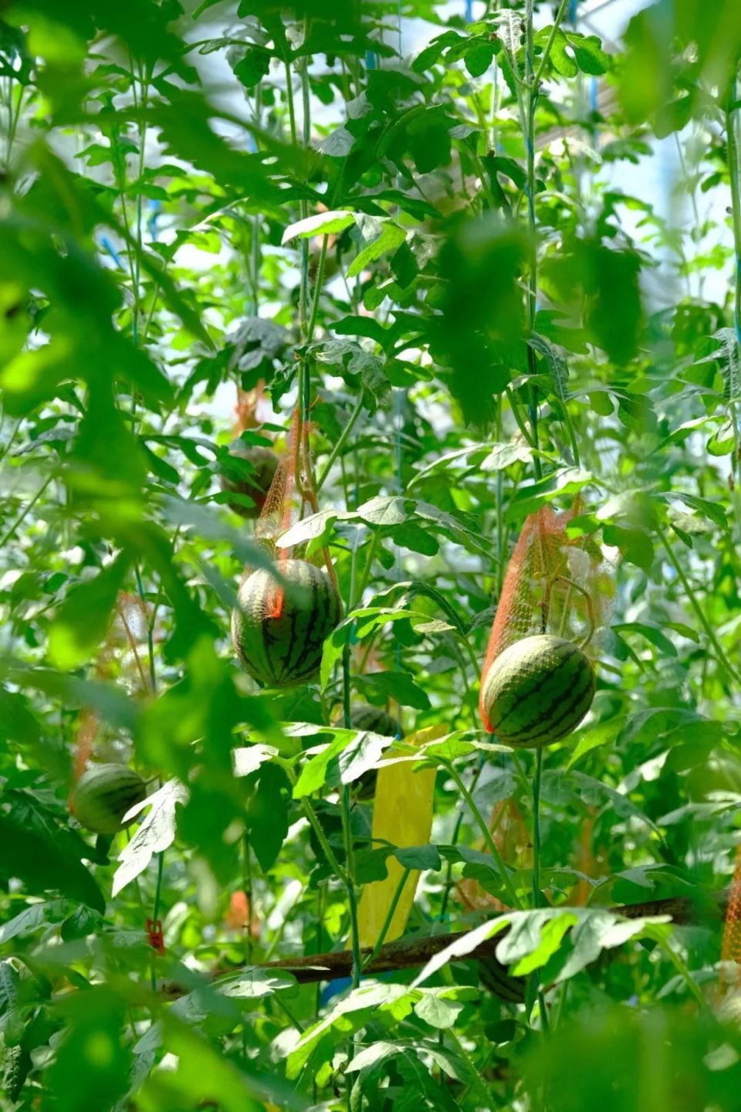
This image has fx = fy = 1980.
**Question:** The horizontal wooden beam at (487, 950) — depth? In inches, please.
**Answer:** Estimated at 108.0 inches.

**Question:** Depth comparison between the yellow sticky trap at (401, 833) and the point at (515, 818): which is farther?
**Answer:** The point at (515, 818).

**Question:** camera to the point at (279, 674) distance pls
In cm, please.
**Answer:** It's roughly 265.6 centimetres from the lens.

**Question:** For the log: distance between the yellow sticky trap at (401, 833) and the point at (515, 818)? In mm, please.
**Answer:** The distance is about 625 millimetres.

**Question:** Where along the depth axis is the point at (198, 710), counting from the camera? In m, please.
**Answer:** The point at (198, 710) sits about 1.481 metres away.

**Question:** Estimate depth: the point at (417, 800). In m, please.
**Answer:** Somewhere near 2.717 metres.

